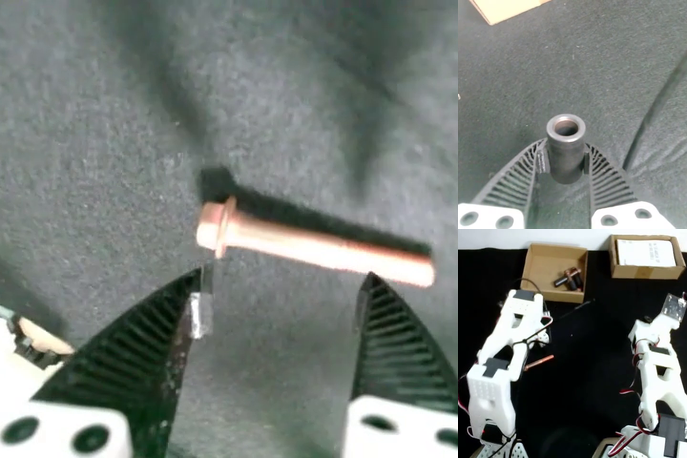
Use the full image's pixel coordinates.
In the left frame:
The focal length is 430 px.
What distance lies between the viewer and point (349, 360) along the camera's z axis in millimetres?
178

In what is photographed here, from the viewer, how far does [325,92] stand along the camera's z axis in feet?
0.363

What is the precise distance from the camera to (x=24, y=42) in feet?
0.412

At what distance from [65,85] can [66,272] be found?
0.094 meters

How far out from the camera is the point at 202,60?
0.373ft

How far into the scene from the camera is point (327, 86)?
0.360 feet

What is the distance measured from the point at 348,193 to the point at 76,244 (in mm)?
113

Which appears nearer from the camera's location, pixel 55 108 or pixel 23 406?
pixel 23 406

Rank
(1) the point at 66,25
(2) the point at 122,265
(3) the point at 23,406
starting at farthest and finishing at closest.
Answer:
1. (2) the point at 122,265
2. (1) the point at 66,25
3. (3) the point at 23,406

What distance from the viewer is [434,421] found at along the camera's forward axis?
0.258 ft

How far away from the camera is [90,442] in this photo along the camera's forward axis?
73 mm

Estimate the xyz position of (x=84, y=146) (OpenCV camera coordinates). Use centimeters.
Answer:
(-4.8, -2.8, 14.6)

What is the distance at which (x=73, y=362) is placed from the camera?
89mm

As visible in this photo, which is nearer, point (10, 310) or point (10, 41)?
point (10, 41)

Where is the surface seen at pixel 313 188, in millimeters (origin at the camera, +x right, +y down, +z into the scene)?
(26, -12, 131)

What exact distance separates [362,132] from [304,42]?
0.028 meters

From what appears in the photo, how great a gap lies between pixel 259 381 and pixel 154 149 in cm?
12.5
